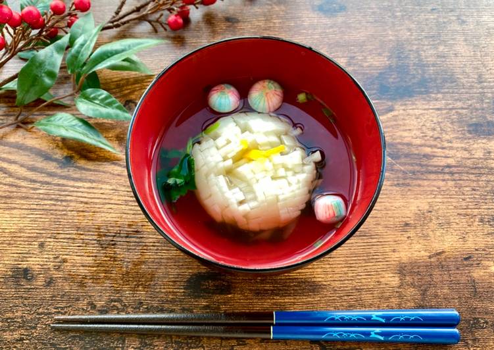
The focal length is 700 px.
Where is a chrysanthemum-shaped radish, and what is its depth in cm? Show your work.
Pixel: (252, 171)
Edges: (200, 139), (305, 204)
Span in the image = sqrt((305 - 200)^2 + (204 - 139)^2) = 123 px
Physical span: about 6.4 cm
Distance from the camera = focal length * physical span / span in the image = 700 * 6.4 / 123 = 36.4 cm
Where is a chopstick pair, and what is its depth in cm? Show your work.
Pixel: (285, 325)
Edges: (51, 325), (456, 325)
Span in the image = 456 - 51 = 405 px
Physical span: about 20.1 cm
Distance from the camera = focal length * physical span / span in the image = 700 * 20.1 / 405 = 34.7 cm
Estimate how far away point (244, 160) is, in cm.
36.2
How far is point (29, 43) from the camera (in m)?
0.393
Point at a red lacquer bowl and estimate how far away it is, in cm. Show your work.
Pixel: (284, 72)
Edges: (128, 137), (383, 135)
Span in the image = sqrt((383 - 128)^2 + (137 - 135)^2) = 255 px
Physical span: about 12.8 cm
Distance from the camera = focal length * physical span / span in the image = 700 * 12.8 / 255 = 35.1 cm
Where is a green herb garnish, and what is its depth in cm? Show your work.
Pixel: (181, 170)
Edges: (164, 199), (218, 121)
Span in the image = sqrt((218 - 164)^2 + (199 - 121)^2) = 95 px
Physical span: about 5.0 cm
Distance from the camera = focal length * physical span / span in the image = 700 * 5.0 / 95 = 36.8 cm
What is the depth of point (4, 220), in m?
0.369
